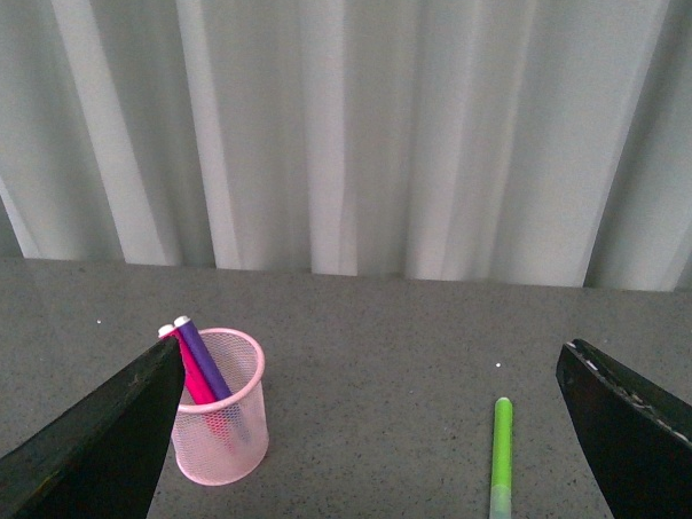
**Question:** Does reaching the cup at (x=225, y=429) mean moving the hand left or right? Tell me briefly.
**Answer:** Confirmed: left.

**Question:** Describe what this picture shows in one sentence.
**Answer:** Between two black gripper fingers, a pink mesh cup holding a pink pen and a purple pen stands on a grey surface, with a green pen lying to its right and a pale curtain behind.

**Question:** My hand camera: how far up or down to the green pen at (x=500, y=456) from my aim? No need to be exact. Tell me briefly.
**Answer:** 27 cm down relative to the gripper axis.

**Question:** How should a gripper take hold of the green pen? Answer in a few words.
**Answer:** Pinch it across its narrow body.

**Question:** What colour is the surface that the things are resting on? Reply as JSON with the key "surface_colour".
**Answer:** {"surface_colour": "grey"}

